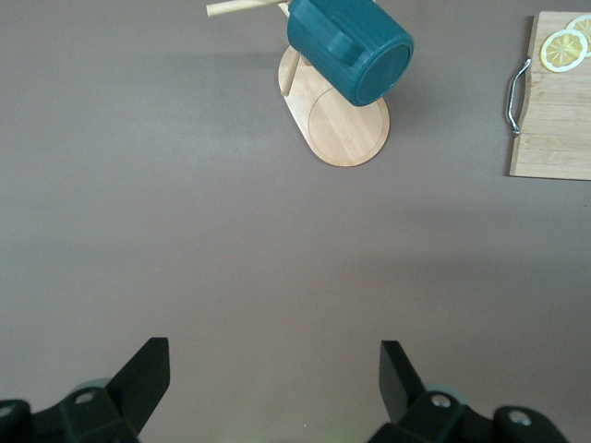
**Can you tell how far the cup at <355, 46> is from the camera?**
I'd say 29.4 centimeters.

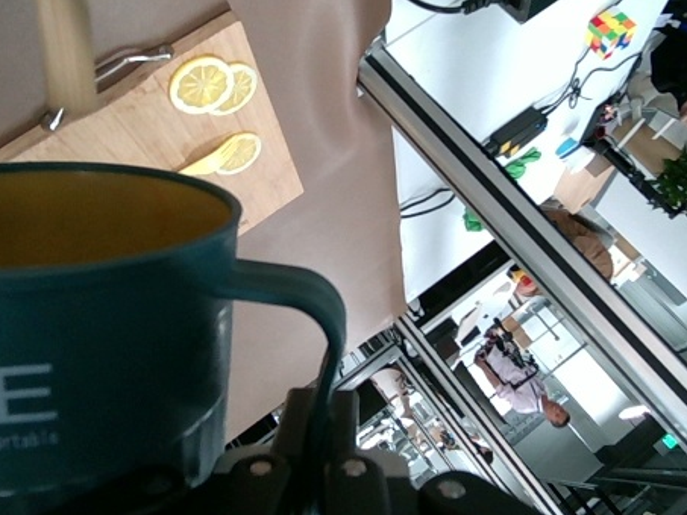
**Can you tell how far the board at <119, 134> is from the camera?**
I'd say 49.8 centimeters.

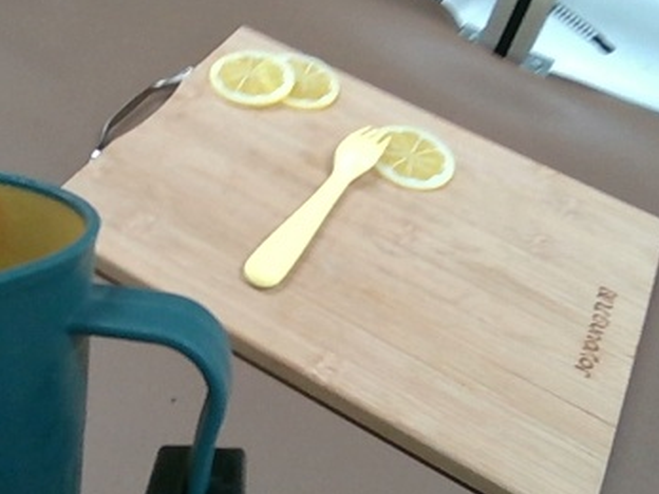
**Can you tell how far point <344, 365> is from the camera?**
I'd say 38.2 centimeters.

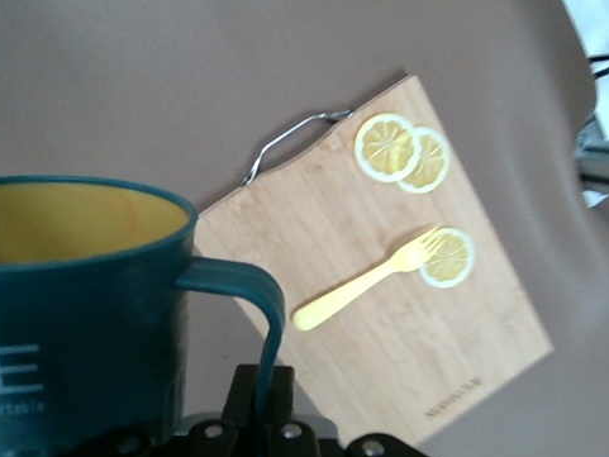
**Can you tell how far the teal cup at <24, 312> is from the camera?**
I'd say 8.7 centimeters.

